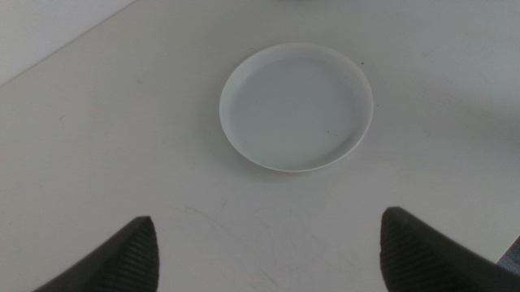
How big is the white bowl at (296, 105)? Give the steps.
Real size ≈ 19.1 cm
Edges: (219, 102), (372, 112)
Size in the image = √((372 - 219)² + (112 - 102)²) = 153 px
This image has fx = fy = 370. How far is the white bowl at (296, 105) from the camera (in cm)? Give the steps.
Depth = focal length · real size / size in the image = 370 · 19.1 / 153 = 46.2 cm
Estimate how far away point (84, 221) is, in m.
0.44
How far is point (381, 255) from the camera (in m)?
0.12
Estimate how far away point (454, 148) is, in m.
0.43
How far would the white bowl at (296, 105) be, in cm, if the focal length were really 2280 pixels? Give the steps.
Depth = focal length · real size / size in the image = 2280 · 19.1 / 153 = 284.6 cm
